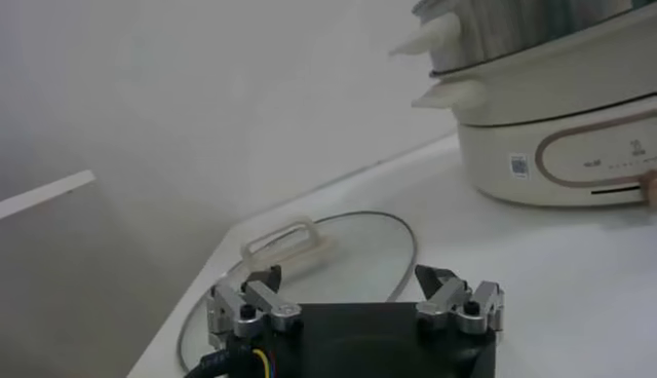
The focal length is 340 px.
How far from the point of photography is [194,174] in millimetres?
703

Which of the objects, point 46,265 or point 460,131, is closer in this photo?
point 460,131

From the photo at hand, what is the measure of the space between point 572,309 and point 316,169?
540 mm

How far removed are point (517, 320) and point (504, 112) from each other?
17.3cm

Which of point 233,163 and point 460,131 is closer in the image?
point 460,131

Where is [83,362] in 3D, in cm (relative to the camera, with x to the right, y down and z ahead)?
(-63.7, 43.5, 85.7)

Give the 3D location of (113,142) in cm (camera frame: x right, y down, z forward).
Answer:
(-44.2, -10.1, 67.7)

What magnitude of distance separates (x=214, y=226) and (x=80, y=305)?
0.40 meters

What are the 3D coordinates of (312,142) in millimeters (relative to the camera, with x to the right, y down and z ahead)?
(-39, -101, 685)

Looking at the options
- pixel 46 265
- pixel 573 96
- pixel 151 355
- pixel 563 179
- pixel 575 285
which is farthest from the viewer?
pixel 46 265

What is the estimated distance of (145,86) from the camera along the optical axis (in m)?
0.64

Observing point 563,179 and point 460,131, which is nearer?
point 563,179

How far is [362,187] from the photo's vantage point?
603 mm

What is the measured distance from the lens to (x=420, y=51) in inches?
12.74

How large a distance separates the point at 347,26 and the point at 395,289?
1.639ft

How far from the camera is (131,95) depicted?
64.8 centimetres

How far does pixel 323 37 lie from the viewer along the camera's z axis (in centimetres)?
62.0

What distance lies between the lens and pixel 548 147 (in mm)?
274

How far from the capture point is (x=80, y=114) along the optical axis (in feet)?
2.16

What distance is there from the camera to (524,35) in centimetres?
24.5

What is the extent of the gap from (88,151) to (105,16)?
0.857 ft

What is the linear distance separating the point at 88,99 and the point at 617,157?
2.650 feet

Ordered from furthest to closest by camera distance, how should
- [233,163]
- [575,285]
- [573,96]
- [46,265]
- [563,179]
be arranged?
[46,265], [233,163], [563,179], [573,96], [575,285]
